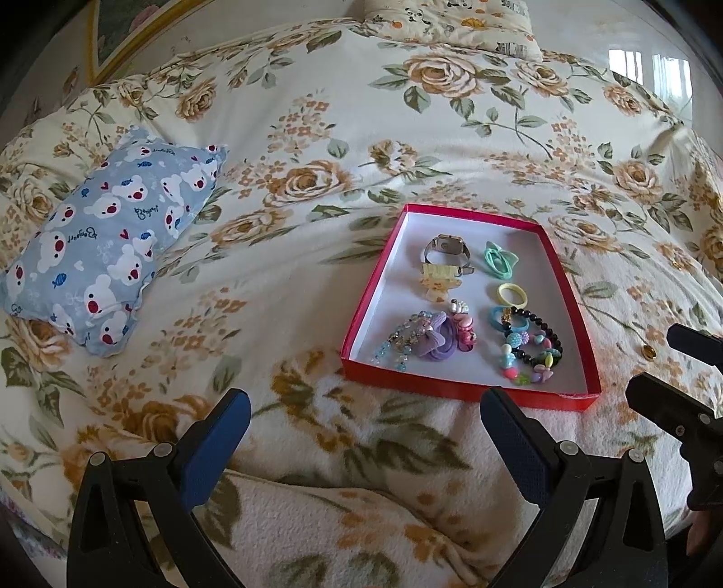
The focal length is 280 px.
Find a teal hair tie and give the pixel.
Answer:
(497, 258)

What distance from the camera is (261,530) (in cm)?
13.1

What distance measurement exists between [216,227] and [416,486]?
1.888 feet

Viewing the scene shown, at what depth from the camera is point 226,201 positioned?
1.777 feet

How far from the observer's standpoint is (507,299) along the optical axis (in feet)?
0.901

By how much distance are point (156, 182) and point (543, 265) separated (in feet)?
2.248

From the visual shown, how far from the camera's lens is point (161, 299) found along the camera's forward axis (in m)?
0.369

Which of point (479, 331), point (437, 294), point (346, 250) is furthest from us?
point (346, 250)

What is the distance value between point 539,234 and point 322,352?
346 mm

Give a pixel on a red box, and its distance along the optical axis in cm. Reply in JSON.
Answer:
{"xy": [471, 316], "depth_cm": 26.1}

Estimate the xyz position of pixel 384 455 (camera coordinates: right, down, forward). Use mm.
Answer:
(14, 110, 191)

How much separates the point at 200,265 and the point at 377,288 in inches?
12.96

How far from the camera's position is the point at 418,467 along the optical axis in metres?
0.177

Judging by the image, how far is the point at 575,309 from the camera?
225mm

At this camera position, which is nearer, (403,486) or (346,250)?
(403,486)

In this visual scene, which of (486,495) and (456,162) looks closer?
(486,495)

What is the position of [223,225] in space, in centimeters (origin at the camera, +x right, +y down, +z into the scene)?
(-30.1, -17.7, 50.9)

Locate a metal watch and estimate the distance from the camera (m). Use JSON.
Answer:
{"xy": [446, 248], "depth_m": 0.338}

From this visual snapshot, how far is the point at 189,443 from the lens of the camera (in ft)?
0.217

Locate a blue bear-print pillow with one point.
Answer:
(108,244)

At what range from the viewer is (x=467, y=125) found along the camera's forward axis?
478 mm
